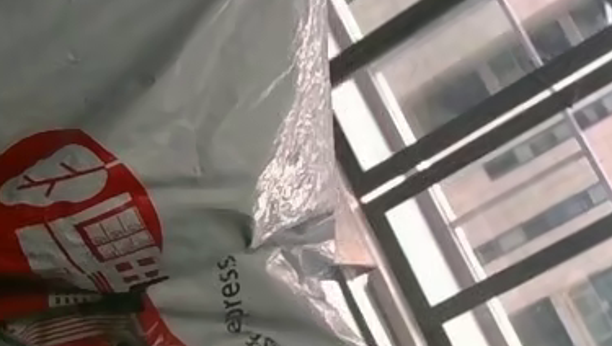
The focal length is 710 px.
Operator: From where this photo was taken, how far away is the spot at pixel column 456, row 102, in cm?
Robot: Close to 323.4 cm.
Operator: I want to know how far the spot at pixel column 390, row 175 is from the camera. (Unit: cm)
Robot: That's 333.3 cm.
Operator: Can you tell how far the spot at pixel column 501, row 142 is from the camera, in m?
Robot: Estimated at 3.079 m.
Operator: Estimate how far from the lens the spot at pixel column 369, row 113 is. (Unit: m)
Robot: Around 3.456 m.
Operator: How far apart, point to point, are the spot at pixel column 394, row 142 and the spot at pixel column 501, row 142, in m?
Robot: Approximately 0.528 m.
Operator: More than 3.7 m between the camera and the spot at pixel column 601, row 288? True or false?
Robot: False.
